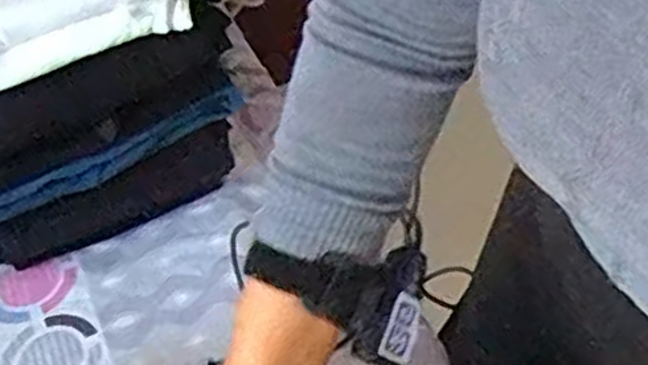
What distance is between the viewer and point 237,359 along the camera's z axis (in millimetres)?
474

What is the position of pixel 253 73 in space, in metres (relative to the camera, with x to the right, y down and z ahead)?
(-0.088, -0.133, 1.037)

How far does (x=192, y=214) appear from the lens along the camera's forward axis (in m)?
0.904

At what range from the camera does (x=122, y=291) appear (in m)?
0.846

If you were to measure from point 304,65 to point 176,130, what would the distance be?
0.419 meters

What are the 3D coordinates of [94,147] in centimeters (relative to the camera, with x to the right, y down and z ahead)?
(-22.1, -3.4, 80.0)

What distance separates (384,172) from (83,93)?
0.404 meters

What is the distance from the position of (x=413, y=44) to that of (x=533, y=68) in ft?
0.577

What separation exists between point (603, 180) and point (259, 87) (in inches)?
32.04

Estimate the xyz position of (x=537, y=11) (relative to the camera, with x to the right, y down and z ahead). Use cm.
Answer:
(6.0, -4.9, 25.2)

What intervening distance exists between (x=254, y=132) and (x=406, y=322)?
537 mm

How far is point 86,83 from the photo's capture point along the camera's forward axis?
0.761m

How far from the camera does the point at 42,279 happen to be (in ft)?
2.789

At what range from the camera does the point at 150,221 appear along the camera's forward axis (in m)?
0.894

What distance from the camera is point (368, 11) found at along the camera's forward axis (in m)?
0.423

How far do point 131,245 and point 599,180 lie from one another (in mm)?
695

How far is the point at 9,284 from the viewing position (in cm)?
84.5

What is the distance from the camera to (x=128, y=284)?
851mm
